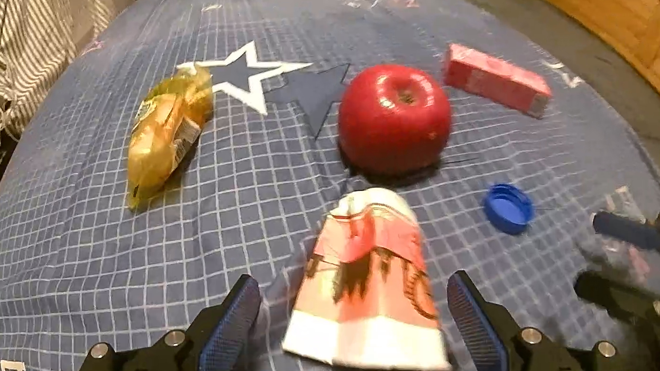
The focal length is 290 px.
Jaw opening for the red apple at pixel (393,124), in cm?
7.2 cm
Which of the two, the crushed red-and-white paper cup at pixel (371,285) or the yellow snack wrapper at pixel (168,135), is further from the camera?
the yellow snack wrapper
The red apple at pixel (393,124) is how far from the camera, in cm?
15.9 cm
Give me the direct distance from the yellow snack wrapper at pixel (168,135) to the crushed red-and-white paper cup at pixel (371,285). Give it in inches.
5.7 in
